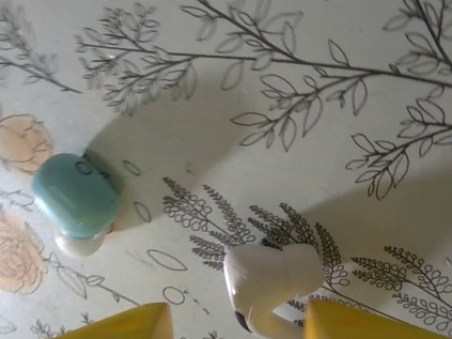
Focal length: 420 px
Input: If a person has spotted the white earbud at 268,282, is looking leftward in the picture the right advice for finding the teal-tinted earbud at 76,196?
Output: Yes
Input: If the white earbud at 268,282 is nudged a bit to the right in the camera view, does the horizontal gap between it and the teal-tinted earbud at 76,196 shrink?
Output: No
